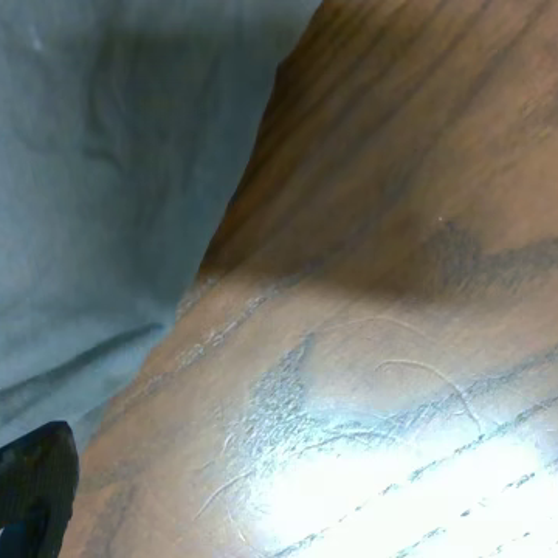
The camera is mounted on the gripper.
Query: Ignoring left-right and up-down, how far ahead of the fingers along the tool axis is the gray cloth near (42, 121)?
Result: About 8.8 centimeters.
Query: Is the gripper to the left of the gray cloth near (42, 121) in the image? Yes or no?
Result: No.
